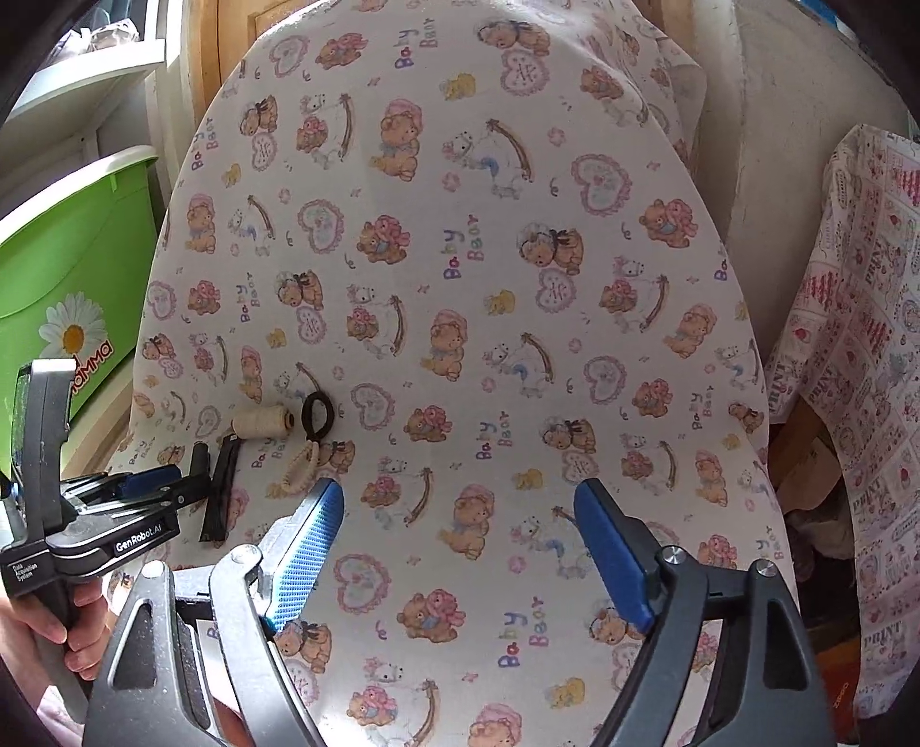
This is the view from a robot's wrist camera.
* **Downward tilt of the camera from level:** 39 deg
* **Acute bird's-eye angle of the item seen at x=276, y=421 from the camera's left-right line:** 5 deg
